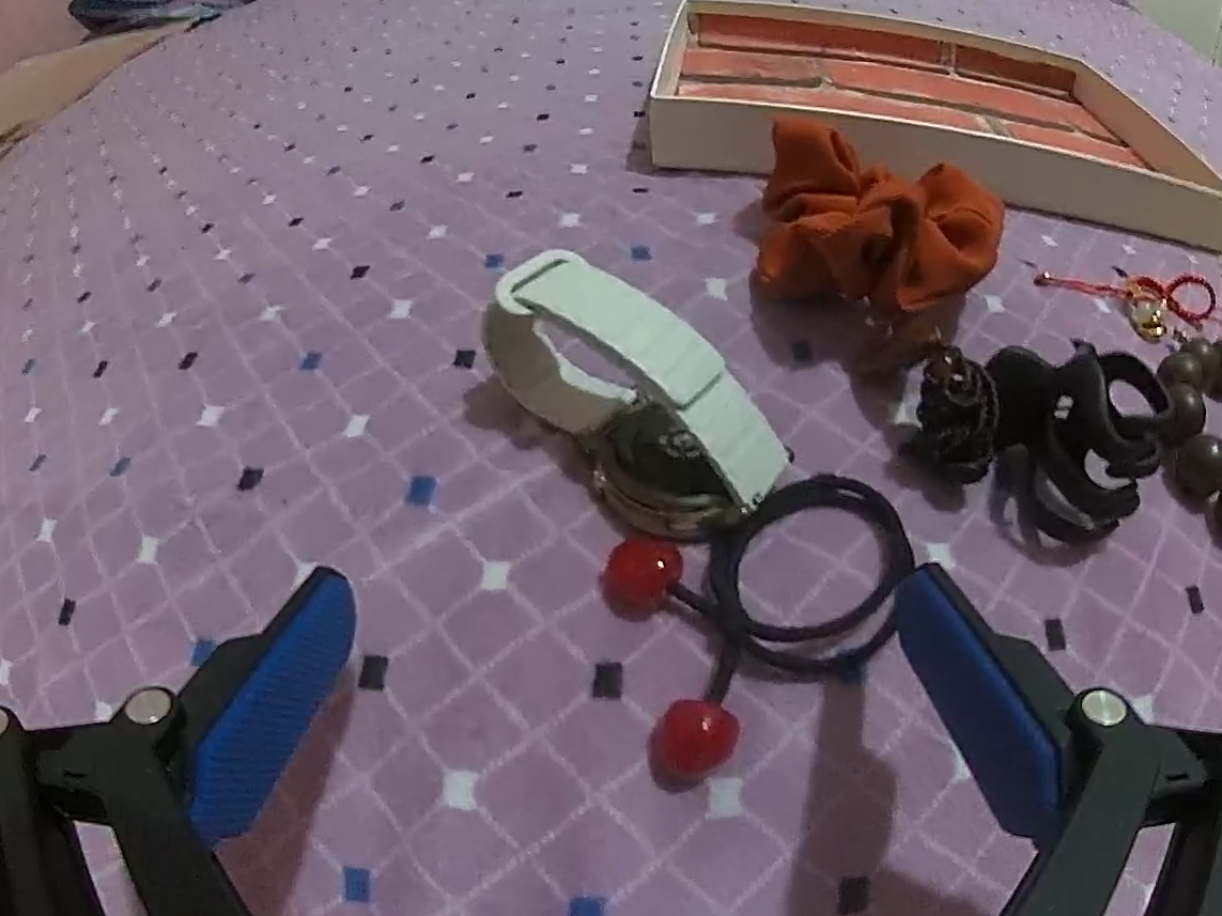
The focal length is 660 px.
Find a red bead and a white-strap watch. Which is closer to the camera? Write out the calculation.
Red bead: pixel (700, 731), depth: about 10.8 cm
White-strap watch: pixel (687, 481), depth: about 15.2 cm
Compare the depths: 10.8 < 15.2
Answer: red bead
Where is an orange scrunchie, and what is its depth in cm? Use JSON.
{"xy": [884, 239], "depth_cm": 17.1}
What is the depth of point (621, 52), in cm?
42.5
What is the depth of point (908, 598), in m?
0.104
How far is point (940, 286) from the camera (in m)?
0.175
